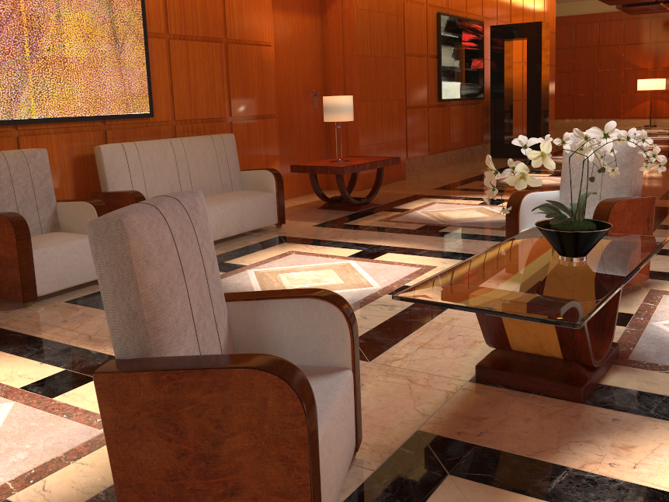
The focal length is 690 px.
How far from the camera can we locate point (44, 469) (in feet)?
8.18

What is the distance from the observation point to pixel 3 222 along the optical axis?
4.34m

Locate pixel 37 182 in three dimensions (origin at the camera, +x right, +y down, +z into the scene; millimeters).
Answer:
(-2082, -482, 4881)

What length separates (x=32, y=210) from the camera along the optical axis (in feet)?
15.9

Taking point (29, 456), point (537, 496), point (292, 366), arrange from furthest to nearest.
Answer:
point (29, 456), point (537, 496), point (292, 366)

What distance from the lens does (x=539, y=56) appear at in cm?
1222

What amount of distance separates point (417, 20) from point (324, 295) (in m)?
9.05

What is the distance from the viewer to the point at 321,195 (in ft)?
25.3

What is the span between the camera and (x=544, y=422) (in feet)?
8.68

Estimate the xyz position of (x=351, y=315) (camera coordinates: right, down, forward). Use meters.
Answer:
(0.06, 0.22, 2.36)

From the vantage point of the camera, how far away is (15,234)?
4.32 metres

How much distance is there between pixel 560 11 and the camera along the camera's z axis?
22707mm

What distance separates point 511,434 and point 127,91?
15.3 feet

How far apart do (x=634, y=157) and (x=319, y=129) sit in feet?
18.0

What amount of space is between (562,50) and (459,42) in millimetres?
12872

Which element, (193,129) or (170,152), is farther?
(193,129)

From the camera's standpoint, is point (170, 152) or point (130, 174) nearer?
point (130, 174)

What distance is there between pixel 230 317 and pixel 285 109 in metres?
6.47

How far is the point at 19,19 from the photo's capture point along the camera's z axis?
5.07 m

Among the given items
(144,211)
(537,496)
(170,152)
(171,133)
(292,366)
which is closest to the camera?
(292,366)

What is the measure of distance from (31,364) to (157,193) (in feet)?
8.74

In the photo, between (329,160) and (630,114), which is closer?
(329,160)

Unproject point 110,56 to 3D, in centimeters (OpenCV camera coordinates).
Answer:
(-189, -164, 577)
